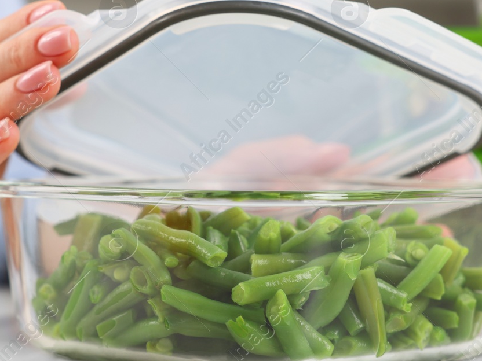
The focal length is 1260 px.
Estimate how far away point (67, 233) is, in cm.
49.8
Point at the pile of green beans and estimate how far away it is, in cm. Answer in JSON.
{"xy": [262, 284], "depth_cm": 45.6}
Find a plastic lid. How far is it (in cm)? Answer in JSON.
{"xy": [260, 85], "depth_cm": 55.5}
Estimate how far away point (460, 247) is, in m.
0.50
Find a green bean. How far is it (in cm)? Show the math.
Position in the image: (207, 306)
Opposite edges: (160, 295), (265, 320)
Apparent size = √((265 − 160)² + (320 − 295)²) = 108 px
Actual size ≈ 3.9 cm
Depth = focal length × actual size ÷ apparent size = 1260 × 3.9 ÷ 108 = 45.5 cm
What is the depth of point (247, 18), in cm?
47.3
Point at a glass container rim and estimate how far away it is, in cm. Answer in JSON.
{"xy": [256, 194], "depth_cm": 45.8}
